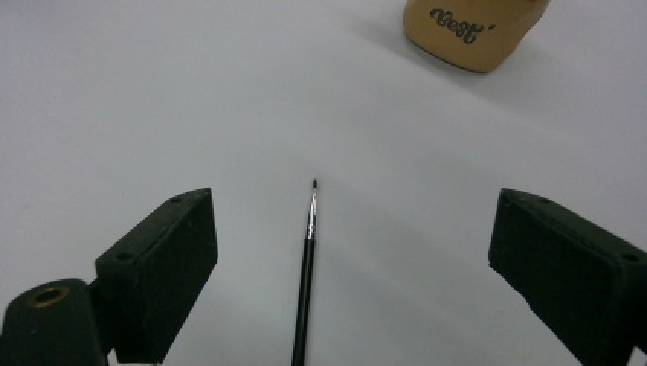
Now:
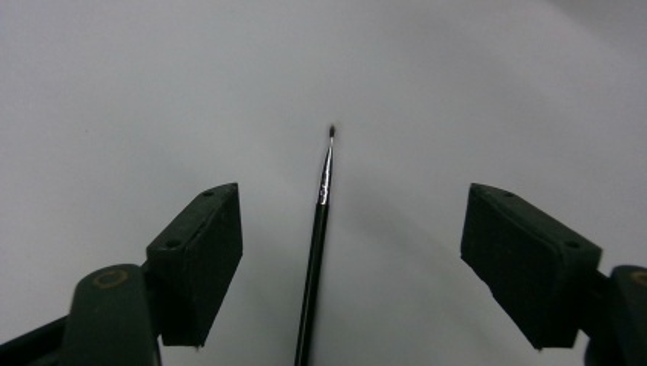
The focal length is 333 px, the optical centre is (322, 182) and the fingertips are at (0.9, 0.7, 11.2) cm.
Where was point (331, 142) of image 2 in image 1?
[315, 192]
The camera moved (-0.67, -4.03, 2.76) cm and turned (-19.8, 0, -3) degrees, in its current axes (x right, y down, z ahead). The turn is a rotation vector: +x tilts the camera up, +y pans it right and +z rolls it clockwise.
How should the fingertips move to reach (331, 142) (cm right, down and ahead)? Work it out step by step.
Same point in image 1: (315, 192)
Lens distortion: small
Without the rotation = (315, 192) rotated by (19.8, 0, 3) degrees = (317, 73)
Shift in y = 73 − 142 = -69 px
Pixels from centre = 73 − 182 = -109 px
Depth = (focal length × move down − pixels from centre × move ahead) ÷ shift = (333 × (-4.03) − (-109) × 2.76) ÷ (-69) = (-1341.99 − (-300.84)) ÷ (-69) = -1041.15 ÷ (-69) = 15.1 cm
Right of the camera = (x − centre x) × depth ÷ focal length = (331 − 322) × 15.1 ÷ 333 = 0.4 cm
Down from the camera = (y − centre y) × depth ÷ focal length = (142 − 182) × 15.1 ÷ 333 = -1.8 cm
Offset = (right, down, depth) − fingertips = (0.4, -1.8, 15.1) − (0.9, 0.7, 11.2) = (-0.5, -2.5, 3.9) cm
Would the fingertips close on that exact spot? no
